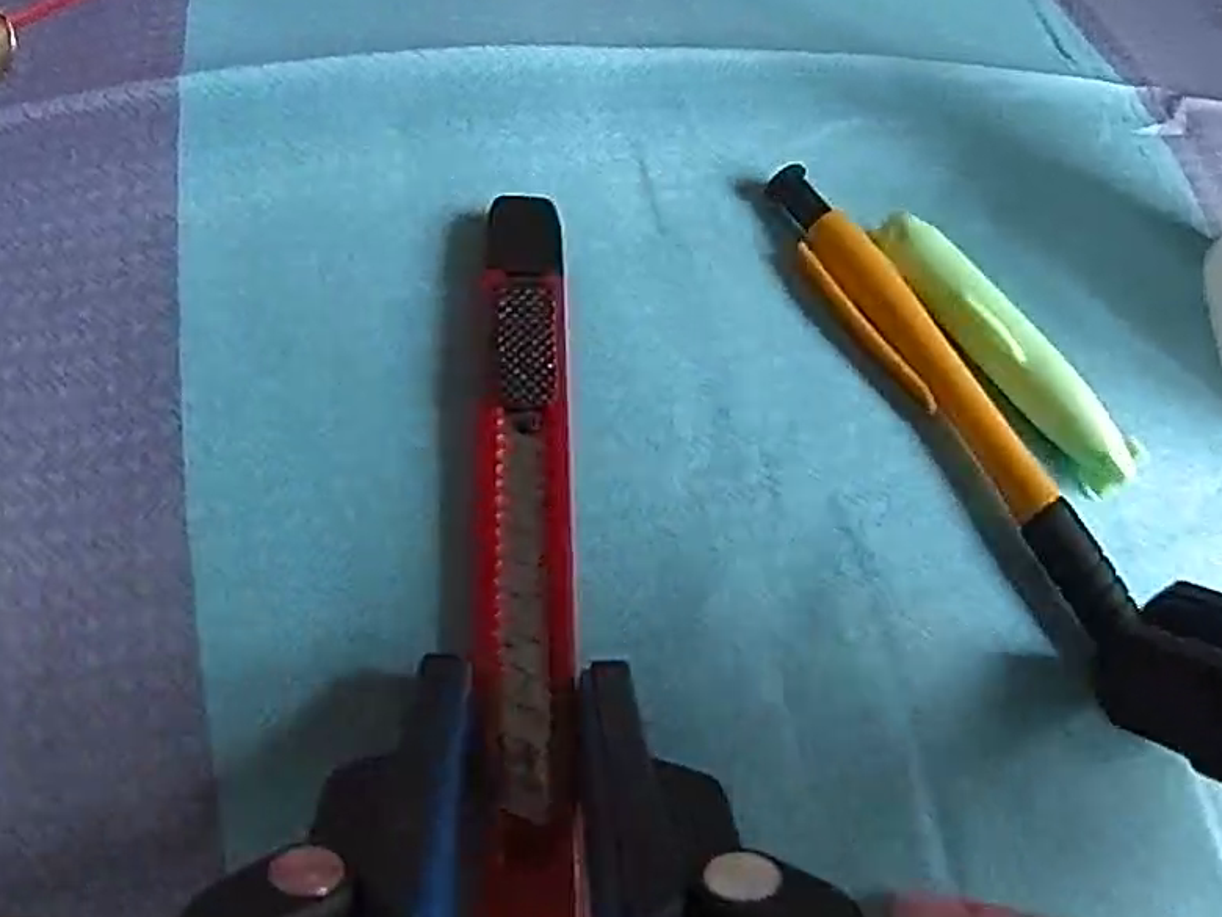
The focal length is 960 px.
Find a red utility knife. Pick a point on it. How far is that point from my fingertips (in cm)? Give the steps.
Where the fingertips would meet: pixel (536, 697), depth ≈ 13.1 cm
Red utility knife: pixel (528, 913), depth ≈ 10.9 cm
Ahead = object depth - fingertip depth = 10.9 - 13.1 = -2.2 cm
Right of the fingertips ≈ -0.1 cm
Down from the fingertips ≈ 2.3 cm
Total distance = √(ahead² + right² + down²) = √((-2.2)² + (-0.1)² + 2.3²) = 3.2 cm
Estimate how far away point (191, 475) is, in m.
0.135
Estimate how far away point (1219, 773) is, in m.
0.109
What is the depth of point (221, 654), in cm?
12.4
